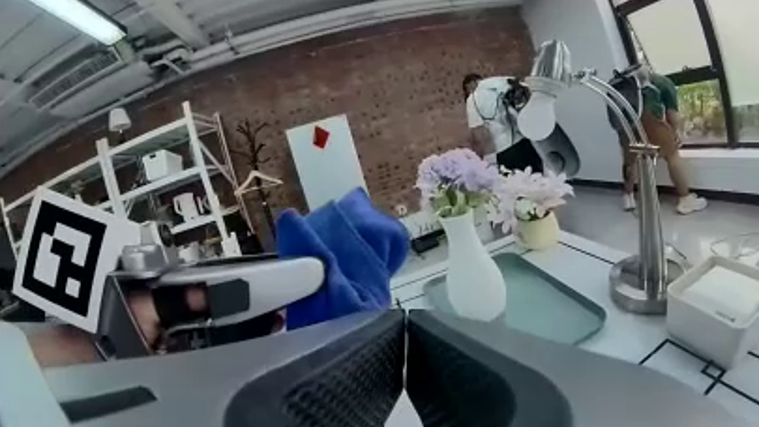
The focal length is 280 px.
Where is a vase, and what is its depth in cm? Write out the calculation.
Pixel: (476, 287)
Edge pixels: (448, 268), (495, 264)
Apparent size = √((495 − 448)² + (268 − 264)²) = 47 px
Real size ≈ 8.0 cm
Depth = focal length × real size / apparent size = 280 × 8.0 / 47 = 47.7 cm
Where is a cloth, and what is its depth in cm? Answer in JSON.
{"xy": [360, 244], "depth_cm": 20.5}
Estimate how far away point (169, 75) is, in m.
2.39
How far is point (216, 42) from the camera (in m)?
2.63
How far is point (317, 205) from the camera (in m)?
2.32
